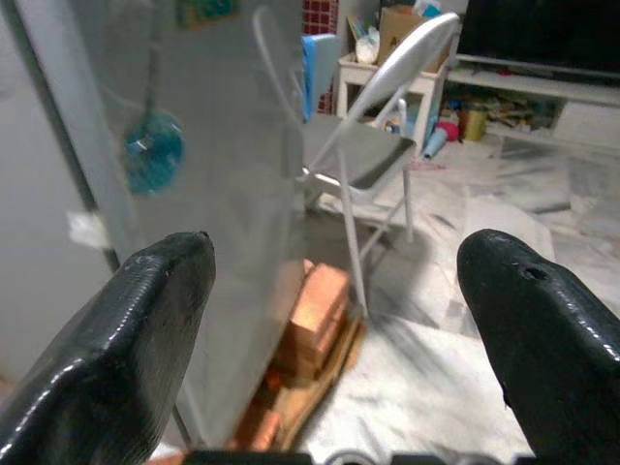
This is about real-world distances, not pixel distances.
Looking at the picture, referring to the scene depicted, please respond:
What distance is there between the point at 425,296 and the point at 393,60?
0.666m

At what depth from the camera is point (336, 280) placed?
0.933 m

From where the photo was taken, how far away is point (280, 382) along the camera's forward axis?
2.969 feet

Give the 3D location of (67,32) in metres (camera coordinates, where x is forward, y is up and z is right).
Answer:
(0.253, 0.129, -0.158)

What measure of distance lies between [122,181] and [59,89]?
78 mm

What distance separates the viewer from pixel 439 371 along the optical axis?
950mm

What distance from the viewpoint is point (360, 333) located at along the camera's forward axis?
1.026 m

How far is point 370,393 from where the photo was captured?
904 millimetres

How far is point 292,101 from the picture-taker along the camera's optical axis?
64.9 cm

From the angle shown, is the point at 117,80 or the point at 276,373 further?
the point at 276,373

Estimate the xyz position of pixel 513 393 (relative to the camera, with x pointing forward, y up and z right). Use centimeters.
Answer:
(8.0, -3.3, 4.1)

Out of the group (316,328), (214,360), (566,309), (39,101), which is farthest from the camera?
(316,328)

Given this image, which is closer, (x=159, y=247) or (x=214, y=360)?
(x=159, y=247)

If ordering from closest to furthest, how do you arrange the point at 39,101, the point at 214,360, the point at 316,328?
the point at 39,101 → the point at 214,360 → the point at 316,328

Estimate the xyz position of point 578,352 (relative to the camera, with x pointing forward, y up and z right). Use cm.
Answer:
(6.2, -1.9, 4.2)

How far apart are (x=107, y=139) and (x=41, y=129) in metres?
0.052

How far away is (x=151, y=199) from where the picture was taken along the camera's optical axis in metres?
0.354

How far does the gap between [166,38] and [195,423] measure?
484 millimetres

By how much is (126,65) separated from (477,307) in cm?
30.8

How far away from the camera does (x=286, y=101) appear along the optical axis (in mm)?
621

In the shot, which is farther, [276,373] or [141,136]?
[276,373]

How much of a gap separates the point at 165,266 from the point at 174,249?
0.034ft

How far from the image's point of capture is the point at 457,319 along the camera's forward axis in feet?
3.512
